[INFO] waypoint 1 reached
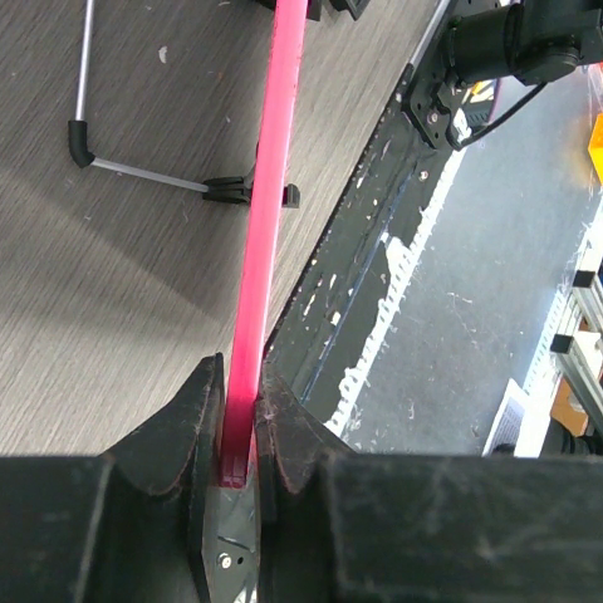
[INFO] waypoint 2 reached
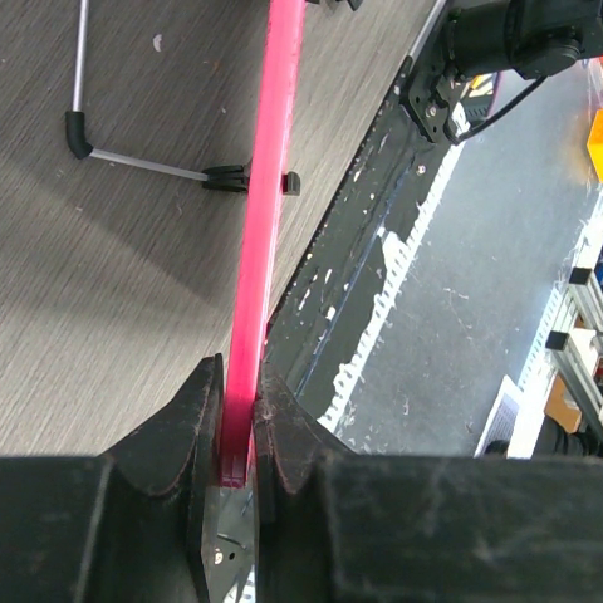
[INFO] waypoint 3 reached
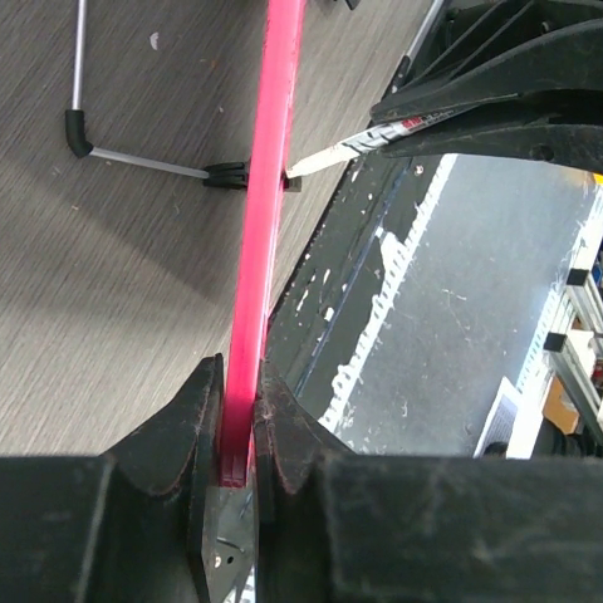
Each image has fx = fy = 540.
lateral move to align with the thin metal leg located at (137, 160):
6.1 centimeters left
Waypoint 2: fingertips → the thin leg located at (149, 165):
22.4 centimeters
